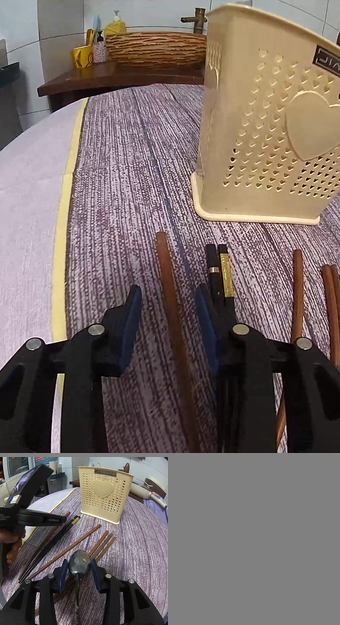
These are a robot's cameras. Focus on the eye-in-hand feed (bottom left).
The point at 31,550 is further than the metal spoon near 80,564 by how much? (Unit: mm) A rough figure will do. 47 millimeters.
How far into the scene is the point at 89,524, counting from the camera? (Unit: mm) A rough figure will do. 221 millimeters.
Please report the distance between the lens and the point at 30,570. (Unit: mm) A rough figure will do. 129 millimeters.
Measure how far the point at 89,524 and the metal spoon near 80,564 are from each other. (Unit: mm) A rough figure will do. 137 millimeters.
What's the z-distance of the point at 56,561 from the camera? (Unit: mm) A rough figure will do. 149 millimeters.
